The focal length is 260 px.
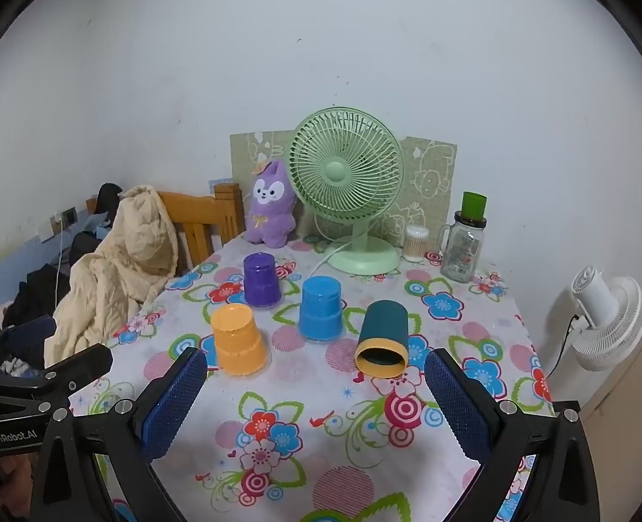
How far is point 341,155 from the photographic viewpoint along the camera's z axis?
1.355 feet

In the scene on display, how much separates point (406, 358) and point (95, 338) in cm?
58.9

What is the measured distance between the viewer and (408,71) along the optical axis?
472mm

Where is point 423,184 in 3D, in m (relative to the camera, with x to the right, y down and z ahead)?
(0.247, -0.189, 0.585)

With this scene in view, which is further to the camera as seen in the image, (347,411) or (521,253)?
(521,253)

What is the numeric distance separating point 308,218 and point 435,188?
343 millimetres

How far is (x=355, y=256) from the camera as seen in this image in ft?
1.860

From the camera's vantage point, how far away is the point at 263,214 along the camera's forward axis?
624 mm

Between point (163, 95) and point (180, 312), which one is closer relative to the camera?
point (180, 312)

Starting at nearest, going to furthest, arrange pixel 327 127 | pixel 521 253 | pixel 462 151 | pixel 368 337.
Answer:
pixel 368 337, pixel 327 127, pixel 462 151, pixel 521 253

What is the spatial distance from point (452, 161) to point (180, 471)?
0.742 meters

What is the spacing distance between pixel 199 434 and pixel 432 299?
17.18 inches

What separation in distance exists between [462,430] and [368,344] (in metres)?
0.230

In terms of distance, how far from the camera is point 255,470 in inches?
7.65

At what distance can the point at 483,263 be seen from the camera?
0.593m

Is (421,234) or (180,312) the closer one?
(180,312)

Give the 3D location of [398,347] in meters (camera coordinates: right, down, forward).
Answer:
(0.091, 0.100, 0.287)

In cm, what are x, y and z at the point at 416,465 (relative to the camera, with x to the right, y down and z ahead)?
(10.0, 20.7, 19.6)

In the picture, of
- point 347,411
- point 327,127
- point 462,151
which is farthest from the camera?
point 462,151

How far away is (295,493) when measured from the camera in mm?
174

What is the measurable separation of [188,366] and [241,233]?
68.5 centimetres

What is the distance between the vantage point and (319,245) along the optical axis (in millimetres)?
666

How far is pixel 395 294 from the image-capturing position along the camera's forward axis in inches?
18.62
